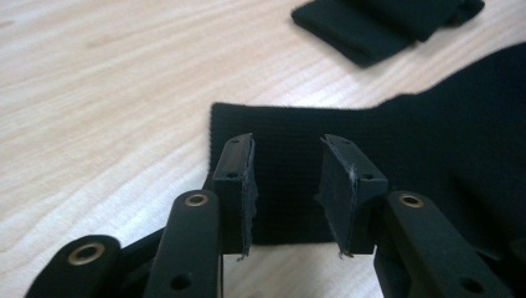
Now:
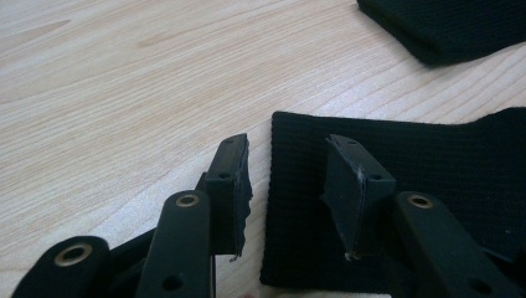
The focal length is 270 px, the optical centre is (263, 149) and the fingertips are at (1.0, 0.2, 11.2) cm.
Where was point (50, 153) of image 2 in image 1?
[1, 147]
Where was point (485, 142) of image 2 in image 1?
[384, 122]
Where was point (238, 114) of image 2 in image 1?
[183, 106]
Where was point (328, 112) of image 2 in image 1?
[259, 102]
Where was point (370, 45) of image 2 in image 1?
[297, 44]
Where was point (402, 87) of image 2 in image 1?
[325, 81]
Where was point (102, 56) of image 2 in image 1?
[50, 56]
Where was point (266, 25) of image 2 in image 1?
[208, 27]
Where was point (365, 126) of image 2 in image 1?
[290, 113]
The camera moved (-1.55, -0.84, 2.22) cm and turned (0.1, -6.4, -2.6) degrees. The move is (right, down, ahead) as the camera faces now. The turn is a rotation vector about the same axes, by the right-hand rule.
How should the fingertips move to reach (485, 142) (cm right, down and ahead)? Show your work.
Match in image 1: (384, 122)
Lens distortion: small
With the camera's turn undone = (384, 122) rotated by (-0.1, 6.4, 2.6) degrees = (423, 127)
Shift in x = 423 - 485 = -62 px
Pixels from centre = 423 - 263 = 160 px
Depth = (focal length * move right - pixels from centre * move ahead) / shift = (270 * (-1.55) - 160 * 2.22) / (-62) = (-418.5 - 355.2) / (-62) = -773.7 / (-62) = 12.5 cm
Right of the camera = (x - centre x) * depth / focal length = (485 - 263) * 12.5 / 270 = 10.3 cm
Down from the camera = (y - centre y) * depth / focal length = (142 - 149) * 12.5 / 270 = -0.3 cm
From the fingertips = (right, down, depth) - fingertips = (10.3, -0.3, 12.5) - (1.0, 0.2, 11.2) = (9.3, -0.5, 1.3) cm
If I closed now, would that point be between the fingertips? no
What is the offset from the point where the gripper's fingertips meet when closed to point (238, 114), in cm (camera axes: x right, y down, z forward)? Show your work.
Match in image 1: (183, 106)
Lens distortion: small
With the camera's turn undone = (183, 106) rotated by (-0.1, 6.4, 2.6) degrees = (217, 105)
Shift in x = 217 - 238 = -21 px
Pixels from centre = 217 - 263 = -46 px
Depth = (focal length * move right - pixels from centre * move ahead) / shift = (270 * (-1.55) - (-46) * 2.22) / (-21) = (-418.5 - (-102.12)) / (-21) = -316.38 / (-21) = 15.1 cm
Right of the camera = (x - centre x) * depth / focal length = (238 - 263) * 15.1 / 270 = -1.4 cm
Down from the camera = (y - centre y) * depth / focal length = (114 - 149) * 15.1 / 270 = -2.0 cm
From the fingertips = (right, down, depth) - fingertips = (-1.4, -2.0, 15.1) - (1.0, 0.2, 11.2) = (-2.4, -2.2, 3.9) cm
If I closed now, would that point be between the fingertips? no
